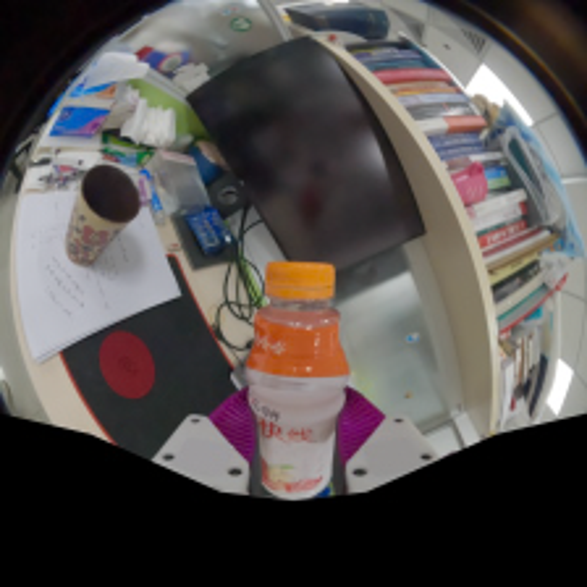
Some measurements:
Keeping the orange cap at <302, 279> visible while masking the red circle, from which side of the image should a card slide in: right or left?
Left.
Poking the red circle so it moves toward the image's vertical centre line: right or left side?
Left.
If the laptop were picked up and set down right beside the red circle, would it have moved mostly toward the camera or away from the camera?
Toward the camera.
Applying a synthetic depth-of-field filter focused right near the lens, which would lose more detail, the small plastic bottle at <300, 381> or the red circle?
The red circle.
